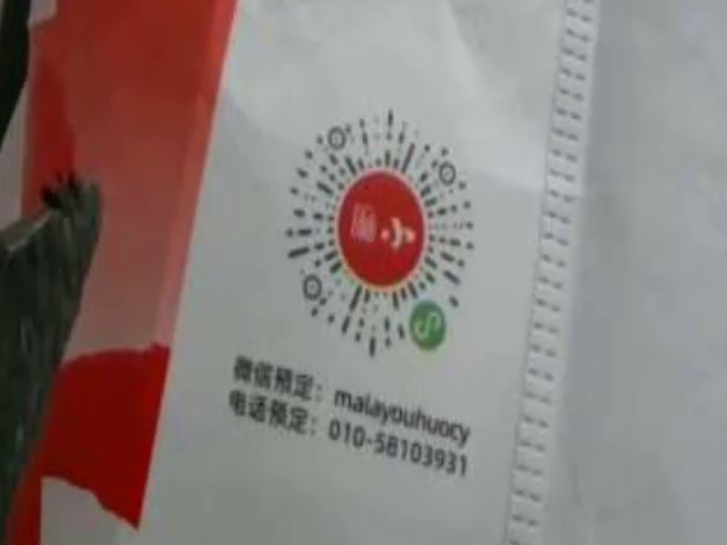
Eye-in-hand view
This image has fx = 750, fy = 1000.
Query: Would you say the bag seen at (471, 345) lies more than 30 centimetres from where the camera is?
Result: No
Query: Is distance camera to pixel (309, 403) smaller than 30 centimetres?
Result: Yes
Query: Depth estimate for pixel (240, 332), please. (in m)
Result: 0.187
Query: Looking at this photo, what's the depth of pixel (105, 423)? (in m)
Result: 0.191
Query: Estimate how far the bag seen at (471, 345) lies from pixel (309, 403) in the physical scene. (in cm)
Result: 4.2
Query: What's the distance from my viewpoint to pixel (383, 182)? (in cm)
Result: 19.2
